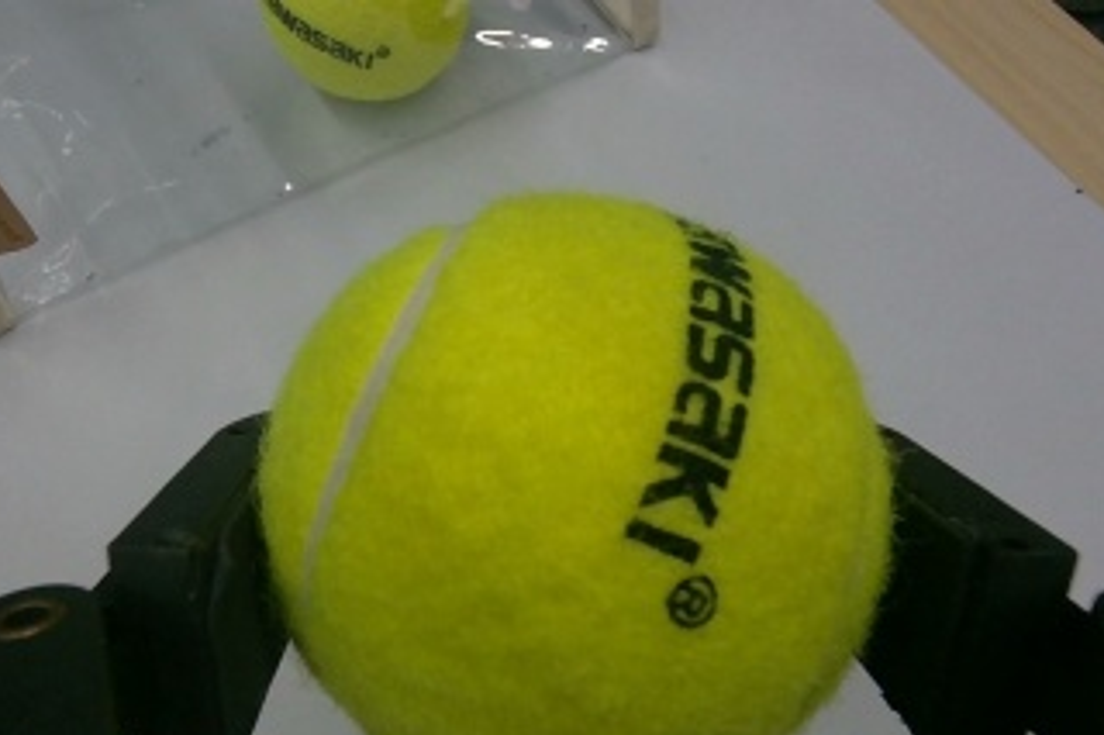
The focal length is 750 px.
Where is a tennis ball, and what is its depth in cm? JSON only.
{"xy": [577, 474], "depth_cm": 6.0}
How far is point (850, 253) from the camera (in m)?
0.247
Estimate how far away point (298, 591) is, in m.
0.071
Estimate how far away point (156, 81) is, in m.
0.262
